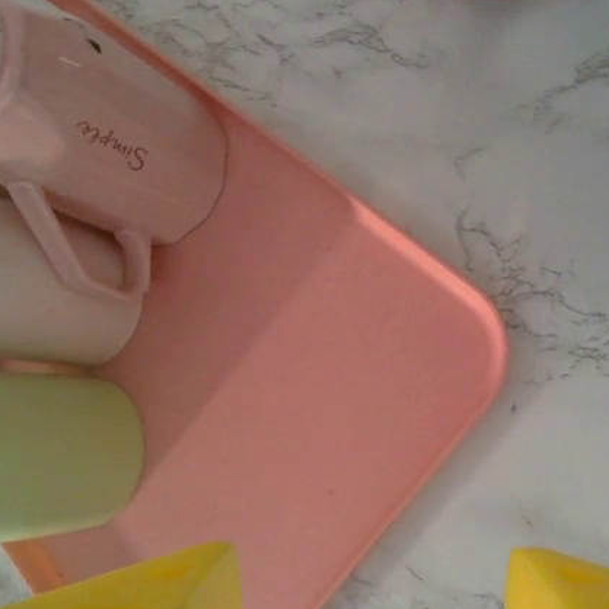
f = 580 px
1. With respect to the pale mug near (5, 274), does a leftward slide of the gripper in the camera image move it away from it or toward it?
toward it
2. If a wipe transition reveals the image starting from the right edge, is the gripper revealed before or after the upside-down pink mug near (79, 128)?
before
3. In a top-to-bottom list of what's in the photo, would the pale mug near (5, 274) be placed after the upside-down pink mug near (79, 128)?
yes
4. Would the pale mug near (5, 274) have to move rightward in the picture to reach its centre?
yes
